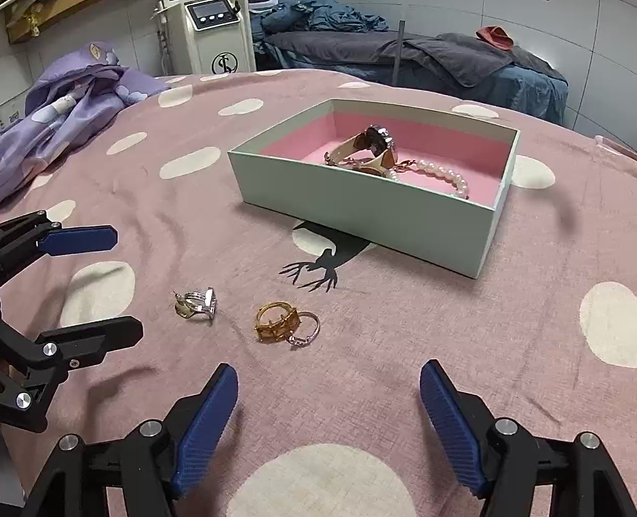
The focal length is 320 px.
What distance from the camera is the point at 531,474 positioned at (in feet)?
0.151

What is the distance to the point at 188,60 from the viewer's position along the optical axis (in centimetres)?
116.4

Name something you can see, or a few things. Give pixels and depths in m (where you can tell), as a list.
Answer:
- white machine (206,17)
- watch (372,144): 0.274 m
- treatment bed (432,63): 0.724 m
- thin silver ring (307,331)
- gold ring (277,324)
- pearl bracelet (444,175)

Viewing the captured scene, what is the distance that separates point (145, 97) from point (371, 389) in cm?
71.9

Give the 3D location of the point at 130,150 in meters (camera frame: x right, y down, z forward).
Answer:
(-0.275, -0.164, 0.381)

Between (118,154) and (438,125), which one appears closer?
(438,125)

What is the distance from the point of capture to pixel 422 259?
18.6cm

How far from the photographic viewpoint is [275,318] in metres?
0.166

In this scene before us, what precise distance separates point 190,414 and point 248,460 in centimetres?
4.6

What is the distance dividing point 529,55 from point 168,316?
3.958 feet

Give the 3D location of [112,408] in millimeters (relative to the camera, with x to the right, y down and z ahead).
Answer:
(-110, 76, 125)

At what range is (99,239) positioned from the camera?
18.0cm

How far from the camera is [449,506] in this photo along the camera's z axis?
0.081 m

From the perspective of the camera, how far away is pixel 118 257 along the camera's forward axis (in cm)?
21.3

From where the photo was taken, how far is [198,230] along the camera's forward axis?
233mm

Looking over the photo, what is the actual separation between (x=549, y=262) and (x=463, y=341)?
0.309 feet

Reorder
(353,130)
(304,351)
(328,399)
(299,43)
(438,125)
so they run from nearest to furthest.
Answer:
1. (328,399)
2. (304,351)
3. (438,125)
4. (353,130)
5. (299,43)

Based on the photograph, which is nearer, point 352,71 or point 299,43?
point 352,71
